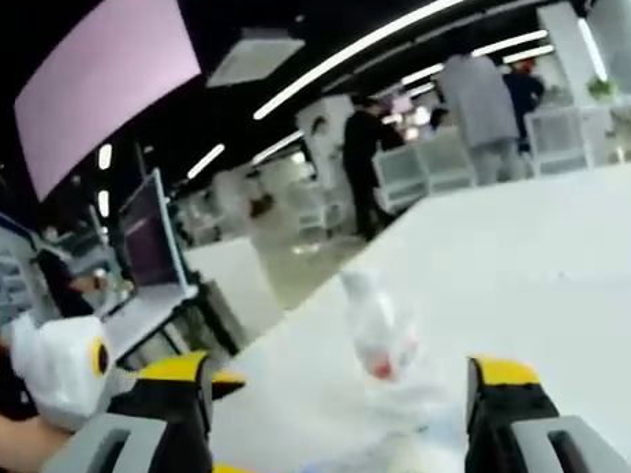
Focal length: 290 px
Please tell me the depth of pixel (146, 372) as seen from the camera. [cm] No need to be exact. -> approx. 8 centimetres
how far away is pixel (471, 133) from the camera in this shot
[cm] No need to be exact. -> approx. 168 centimetres
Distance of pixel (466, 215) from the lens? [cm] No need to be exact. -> approx. 70 centimetres
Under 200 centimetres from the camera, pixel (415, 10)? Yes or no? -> no
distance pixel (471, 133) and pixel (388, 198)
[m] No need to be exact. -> approx. 1.11 metres
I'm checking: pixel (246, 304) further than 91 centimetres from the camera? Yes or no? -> yes
